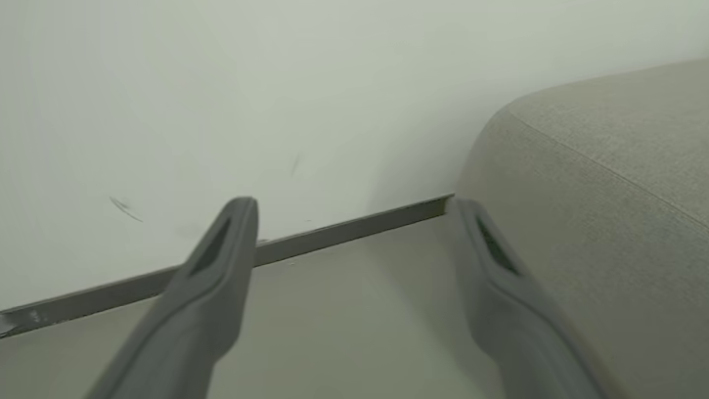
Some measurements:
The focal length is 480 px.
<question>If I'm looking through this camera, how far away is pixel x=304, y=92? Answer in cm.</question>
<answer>72.6 centimeters</answer>
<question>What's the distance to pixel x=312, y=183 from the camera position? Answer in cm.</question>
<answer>82.4 centimeters</answer>
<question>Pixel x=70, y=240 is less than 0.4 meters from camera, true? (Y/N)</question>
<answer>N</answer>
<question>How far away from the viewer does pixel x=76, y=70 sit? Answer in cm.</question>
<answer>58.4 centimeters</answer>
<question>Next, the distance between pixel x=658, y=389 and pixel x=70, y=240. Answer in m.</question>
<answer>0.765 meters</answer>
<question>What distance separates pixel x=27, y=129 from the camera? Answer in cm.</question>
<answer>59.5 centimeters</answer>
